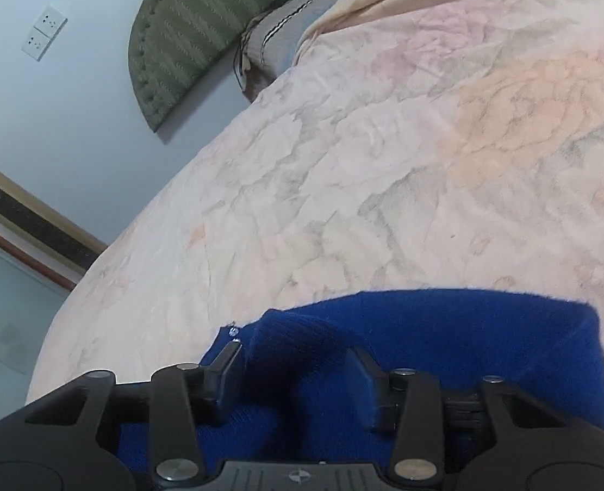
Does pixel (491, 243) fall at a range of less than 30 cm from the camera?
Yep.

Which is further into the scene, pixel (101, 31) or pixel (396, 337)?
pixel (101, 31)

How much farther into the scene does pixel (169, 138) lie than pixel (248, 37) (centimetres)?
22.6

Who's closer to the camera, pixel (426, 135) or pixel (87, 118)?
pixel (426, 135)

how far between pixel (101, 31) and pixel (491, 243)
(in centimetres)
134.2

